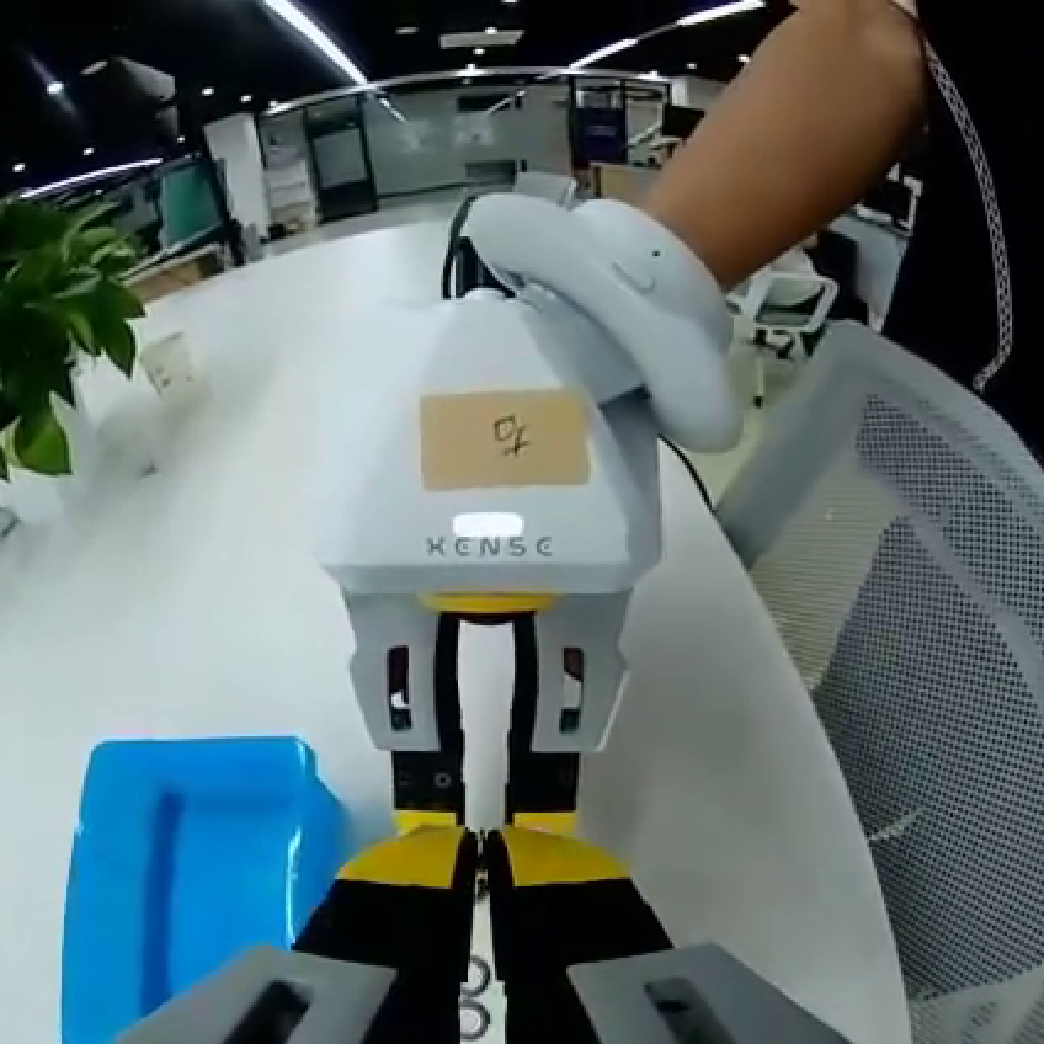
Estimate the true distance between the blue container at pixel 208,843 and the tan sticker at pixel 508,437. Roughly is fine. 24 centimetres
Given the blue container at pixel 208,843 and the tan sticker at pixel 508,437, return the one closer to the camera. the tan sticker
